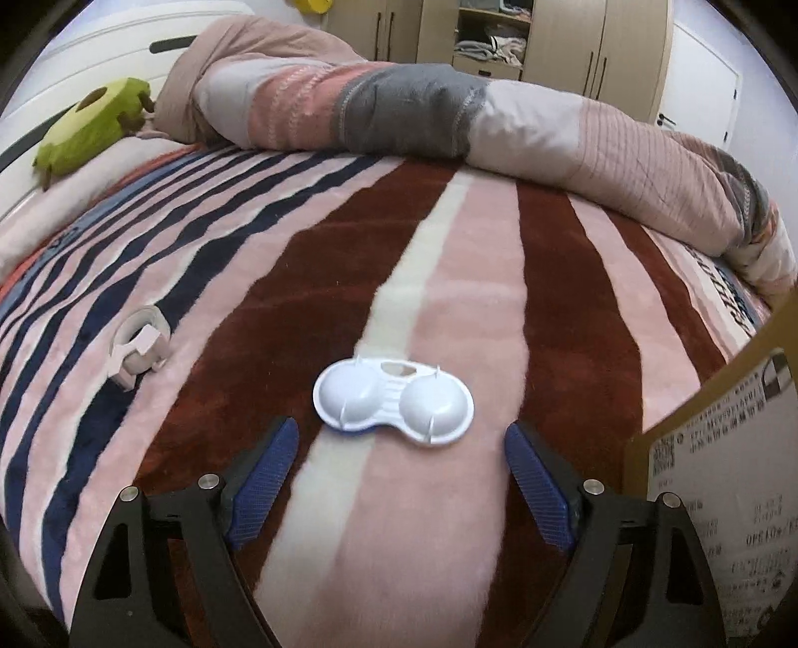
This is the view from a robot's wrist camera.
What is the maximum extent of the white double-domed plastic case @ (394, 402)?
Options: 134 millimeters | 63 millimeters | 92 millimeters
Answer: 63 millimeters
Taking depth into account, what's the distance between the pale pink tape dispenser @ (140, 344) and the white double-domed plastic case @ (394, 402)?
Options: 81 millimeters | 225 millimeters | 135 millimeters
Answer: 135 millimeters
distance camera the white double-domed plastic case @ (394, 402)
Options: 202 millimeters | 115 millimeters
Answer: 115 millimeters
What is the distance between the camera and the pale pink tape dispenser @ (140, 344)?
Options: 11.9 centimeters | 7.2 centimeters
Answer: 11.9 centimeters
